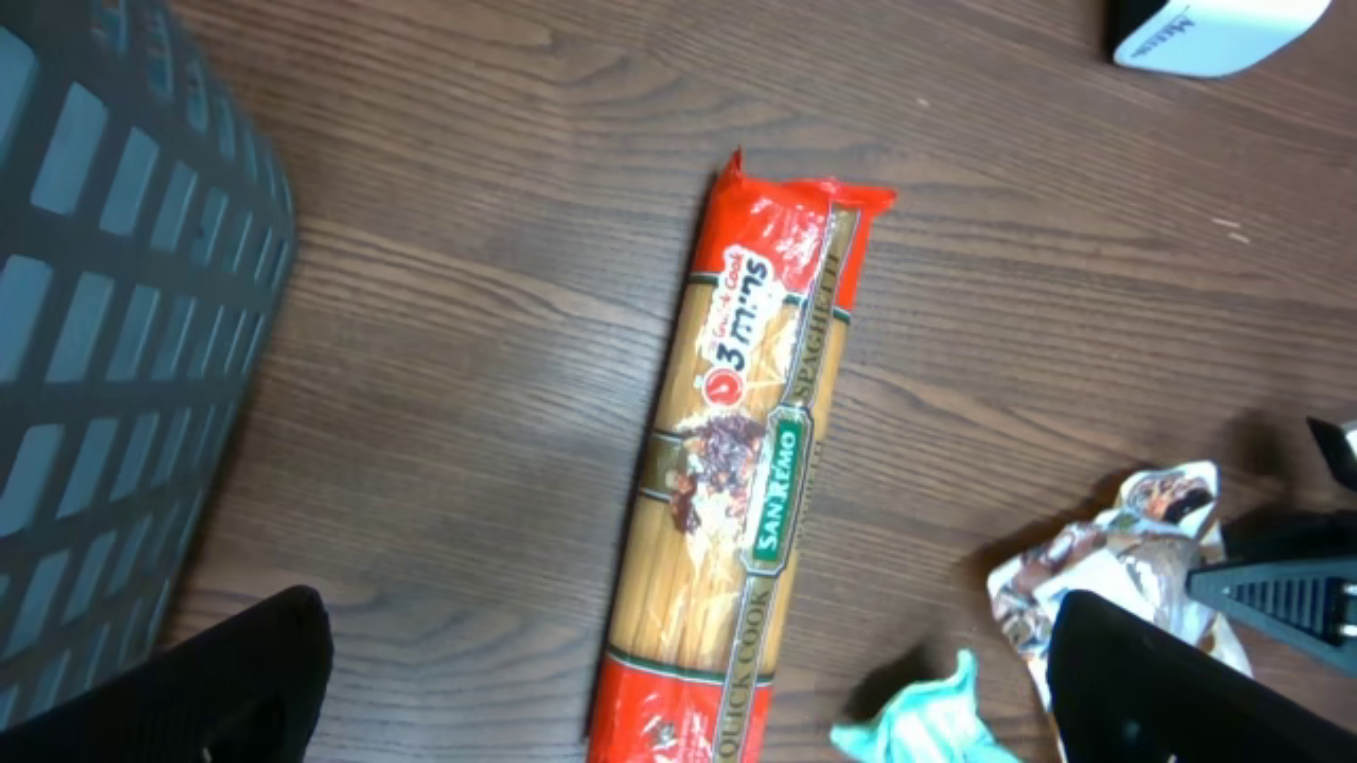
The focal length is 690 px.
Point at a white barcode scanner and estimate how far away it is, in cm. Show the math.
Pixel: (1199, 39)
Edges: (1118, 39), (1294, 39)
Span in pixels = 1294 - 1118 = 176 px
Actual span: about 8.9 cm
Depth = focal length * actual span / span in pixels = 690 * 8.9 / 176 = 34.9 cm
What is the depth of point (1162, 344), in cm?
40.1
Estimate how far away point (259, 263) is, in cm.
26.6
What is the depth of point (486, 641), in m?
0.33
